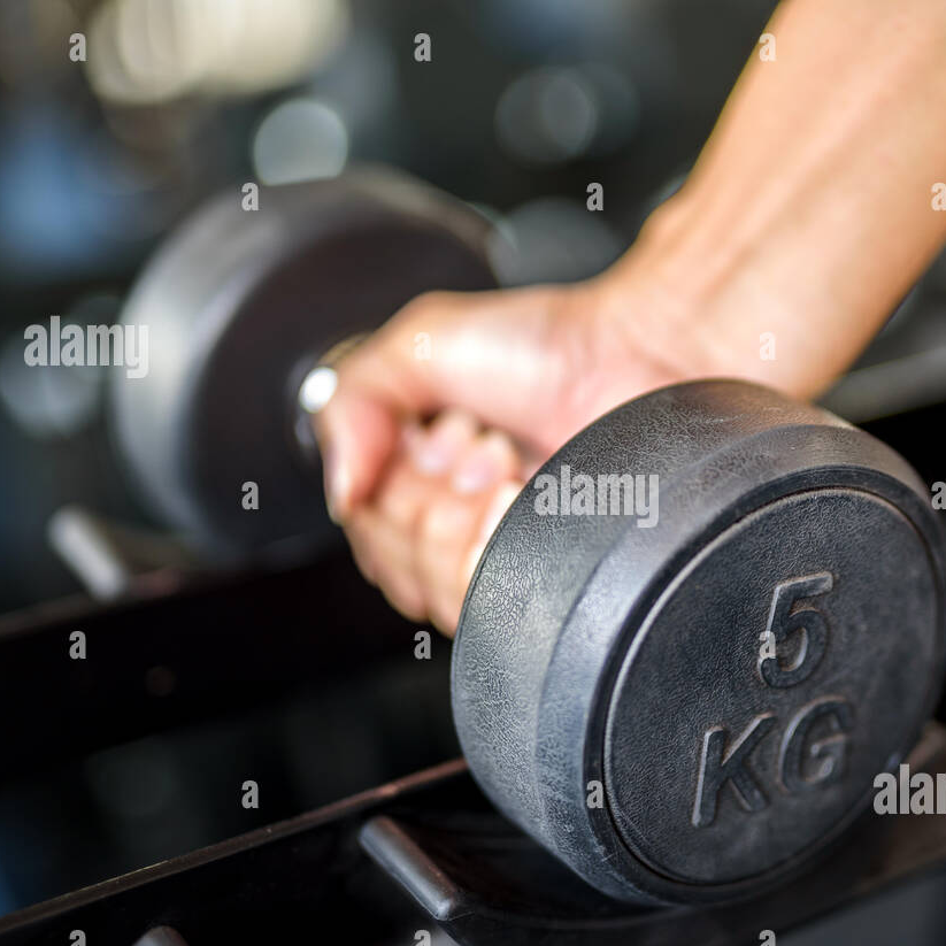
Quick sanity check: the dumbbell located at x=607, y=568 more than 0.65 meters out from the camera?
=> No
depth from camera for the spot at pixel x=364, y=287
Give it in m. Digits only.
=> 0.717
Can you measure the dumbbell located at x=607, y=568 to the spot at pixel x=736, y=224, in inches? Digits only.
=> 7.2
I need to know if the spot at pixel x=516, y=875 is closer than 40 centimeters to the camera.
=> No
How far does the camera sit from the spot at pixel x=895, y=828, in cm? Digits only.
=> 57.9
